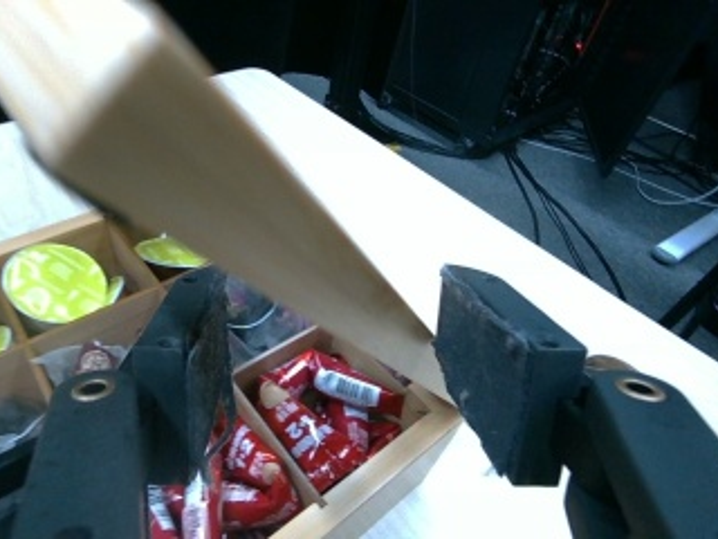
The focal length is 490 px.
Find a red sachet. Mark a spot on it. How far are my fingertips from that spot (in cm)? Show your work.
Where the fingertips would meet: pixel (329, 297), depth ≈ 11.2 cm
Red sachet: pixel (326, 454), depth ≈ 20.4 cm
Forward = object depth − fingertip depth = 20.4 − 11.2 = 9.2 cm
Right of the fingertips ≈ 0.6 cm
Down from the fingertips ≈ 7.1 cm
Distance = √(forward² + right² + down²) = √(9.2² + 0.6² + 7.1²) = 11.6 cm
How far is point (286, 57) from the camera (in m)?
1.631
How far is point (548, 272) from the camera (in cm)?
41.3
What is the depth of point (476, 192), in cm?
160.4
